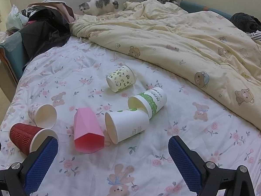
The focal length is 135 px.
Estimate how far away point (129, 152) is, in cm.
27.0
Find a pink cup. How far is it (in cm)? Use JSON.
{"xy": [87, 131], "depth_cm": 25.1}
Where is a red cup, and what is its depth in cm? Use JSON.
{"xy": [30, 138], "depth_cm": 22.3}
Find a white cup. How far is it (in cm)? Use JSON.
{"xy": [126, 125], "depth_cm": 25.9}
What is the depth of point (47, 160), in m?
0.09
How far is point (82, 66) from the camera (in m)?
0.56
